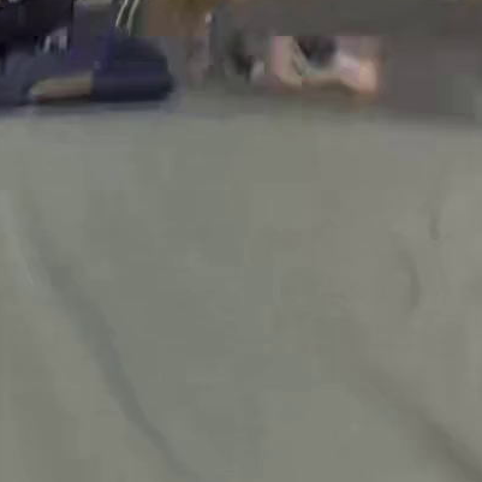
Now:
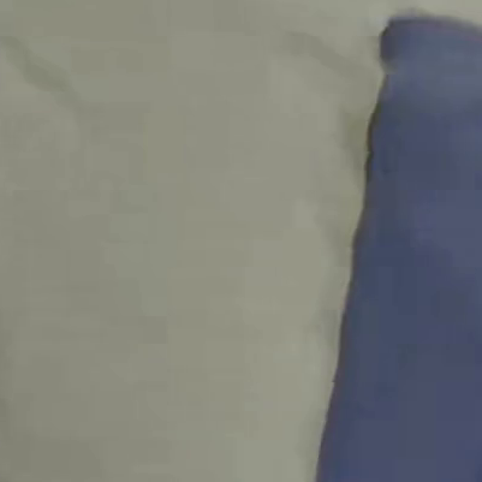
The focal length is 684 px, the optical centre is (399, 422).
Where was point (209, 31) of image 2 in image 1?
[317, 411]
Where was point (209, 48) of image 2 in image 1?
[316, 442]
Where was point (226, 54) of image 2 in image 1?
[332, 455]
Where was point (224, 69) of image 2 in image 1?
[329, 480]
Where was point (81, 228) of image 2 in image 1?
out of view
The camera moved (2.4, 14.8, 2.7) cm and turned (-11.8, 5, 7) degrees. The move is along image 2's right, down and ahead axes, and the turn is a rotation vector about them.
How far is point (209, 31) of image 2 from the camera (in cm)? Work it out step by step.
Same point in image 1: (317, 411)
Lens distortion: too large to triangulate
Depth by eye ~ 34.2 cm
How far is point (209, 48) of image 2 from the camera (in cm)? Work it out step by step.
Same point in image 1: (316, 442)
Lens distortion: too large to triangulate
Depth by eye ~ 33.1 cm
